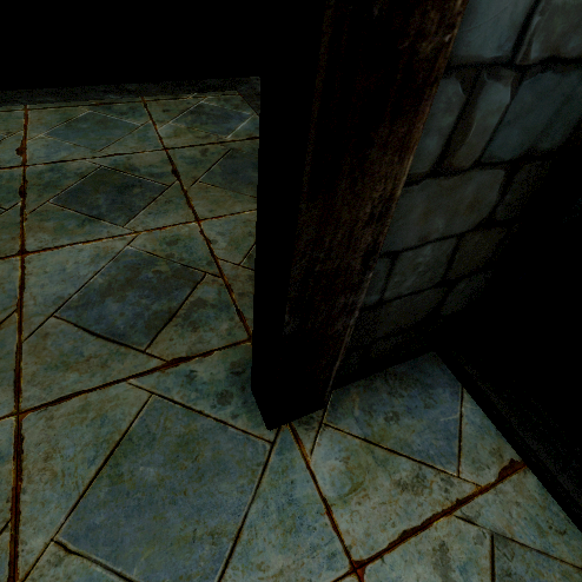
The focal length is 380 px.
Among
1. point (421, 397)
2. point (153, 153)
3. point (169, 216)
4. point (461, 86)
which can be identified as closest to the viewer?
point (461, 86)

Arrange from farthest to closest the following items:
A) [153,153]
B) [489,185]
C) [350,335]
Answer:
[153,153], [350,335], [489,185]

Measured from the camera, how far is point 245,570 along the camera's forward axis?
156 centimetres

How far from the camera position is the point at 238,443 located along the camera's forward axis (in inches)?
74.1

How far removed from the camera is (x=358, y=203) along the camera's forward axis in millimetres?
1004

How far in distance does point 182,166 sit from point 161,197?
1.70 feet

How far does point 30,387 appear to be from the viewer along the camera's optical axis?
1976mm

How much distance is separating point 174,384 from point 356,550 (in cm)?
115

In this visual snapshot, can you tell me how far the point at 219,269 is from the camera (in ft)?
8.71

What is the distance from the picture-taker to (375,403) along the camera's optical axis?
6.84 feet

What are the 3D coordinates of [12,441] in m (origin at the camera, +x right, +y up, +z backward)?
(-1.29, -0.69, -1.80)

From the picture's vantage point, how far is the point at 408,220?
4.24 feet

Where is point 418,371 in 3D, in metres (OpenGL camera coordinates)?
(0.76, -0.47, -2.25)

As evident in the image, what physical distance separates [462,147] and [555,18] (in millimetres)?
360

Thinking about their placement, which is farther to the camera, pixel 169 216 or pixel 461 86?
pixel 169 216

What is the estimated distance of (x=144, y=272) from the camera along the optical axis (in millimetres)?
2568

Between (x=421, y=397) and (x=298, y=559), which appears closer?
(x=298, y=559)

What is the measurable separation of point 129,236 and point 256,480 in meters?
1.94

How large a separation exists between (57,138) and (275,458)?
3.65m

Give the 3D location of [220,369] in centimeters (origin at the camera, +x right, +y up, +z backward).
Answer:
(-39, -43, -214)

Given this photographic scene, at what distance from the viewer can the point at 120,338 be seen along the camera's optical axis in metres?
2.21

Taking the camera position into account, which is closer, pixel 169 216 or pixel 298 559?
pixel 298 559

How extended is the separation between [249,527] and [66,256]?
208 cm
